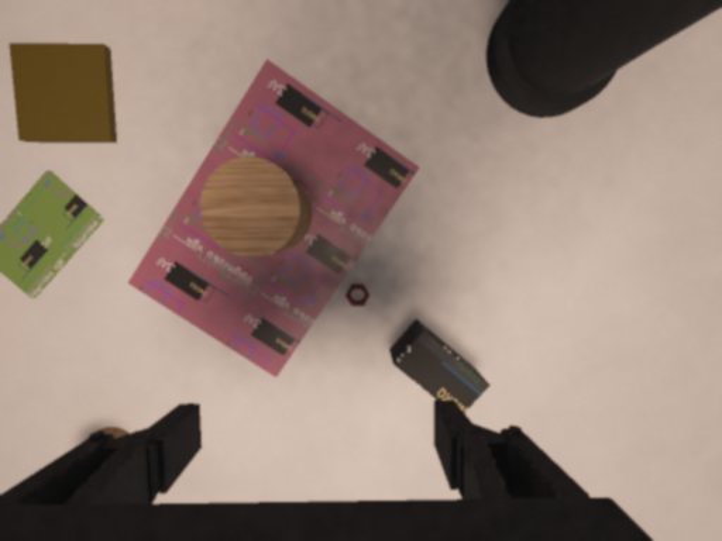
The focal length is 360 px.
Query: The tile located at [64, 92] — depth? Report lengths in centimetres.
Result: It's about 25.4 cm away.
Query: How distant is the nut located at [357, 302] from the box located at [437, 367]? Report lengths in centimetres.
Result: ~7.5 cm
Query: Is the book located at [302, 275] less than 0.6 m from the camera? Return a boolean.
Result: True
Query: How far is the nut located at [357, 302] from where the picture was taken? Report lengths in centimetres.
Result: It's about 27.4 cm away.
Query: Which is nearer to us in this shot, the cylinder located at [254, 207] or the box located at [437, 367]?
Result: It looks like the cylinder is nearer.
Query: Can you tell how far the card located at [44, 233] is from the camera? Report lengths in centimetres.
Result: Maybe 27.1 cm.
